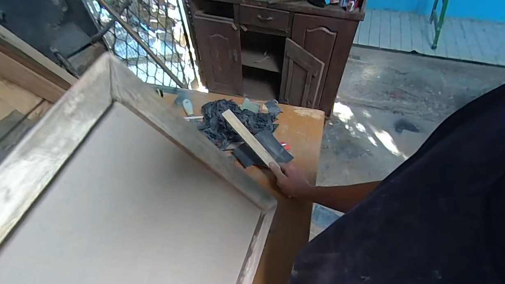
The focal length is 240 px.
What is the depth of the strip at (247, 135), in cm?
64.6
